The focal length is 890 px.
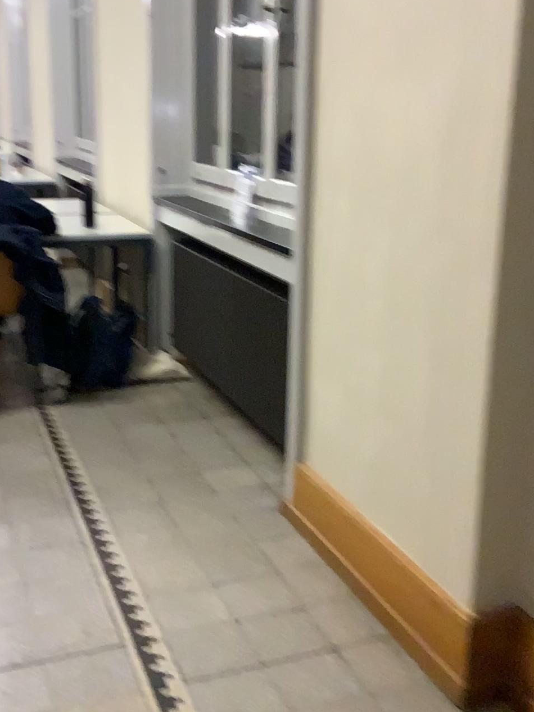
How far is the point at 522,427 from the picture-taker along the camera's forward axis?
6.56 feet

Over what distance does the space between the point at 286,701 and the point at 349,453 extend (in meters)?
0.72

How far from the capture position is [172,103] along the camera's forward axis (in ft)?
14.2

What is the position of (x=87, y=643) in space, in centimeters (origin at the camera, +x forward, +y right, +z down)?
(229, -45, 72)

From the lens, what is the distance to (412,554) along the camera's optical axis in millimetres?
2276

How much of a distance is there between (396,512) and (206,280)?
1.69 metres

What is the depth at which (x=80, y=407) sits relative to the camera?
13.4ft

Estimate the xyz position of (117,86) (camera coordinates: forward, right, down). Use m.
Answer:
(4.75, -0.80, -1.44)

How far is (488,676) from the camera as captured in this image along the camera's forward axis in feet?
6.93

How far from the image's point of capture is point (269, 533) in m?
2.89

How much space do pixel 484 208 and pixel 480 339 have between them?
0.94 feet

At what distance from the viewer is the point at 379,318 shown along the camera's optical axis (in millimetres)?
2329

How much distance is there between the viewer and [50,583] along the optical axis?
256 centimetres

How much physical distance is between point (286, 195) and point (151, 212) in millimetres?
1450

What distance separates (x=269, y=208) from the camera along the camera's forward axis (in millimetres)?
3275

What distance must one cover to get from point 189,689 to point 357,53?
1.65m

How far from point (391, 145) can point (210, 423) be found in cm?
195

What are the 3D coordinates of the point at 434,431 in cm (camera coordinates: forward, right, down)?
(213, 40, 18)
